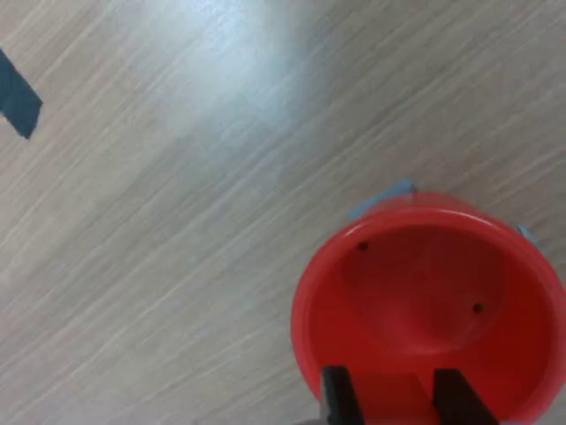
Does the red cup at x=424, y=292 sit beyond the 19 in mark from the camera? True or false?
False

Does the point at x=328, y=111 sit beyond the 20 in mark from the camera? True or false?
False

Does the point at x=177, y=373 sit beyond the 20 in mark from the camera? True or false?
False

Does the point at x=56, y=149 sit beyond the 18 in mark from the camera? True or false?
False

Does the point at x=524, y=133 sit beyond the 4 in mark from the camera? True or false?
True

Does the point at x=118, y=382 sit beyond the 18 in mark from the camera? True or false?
False

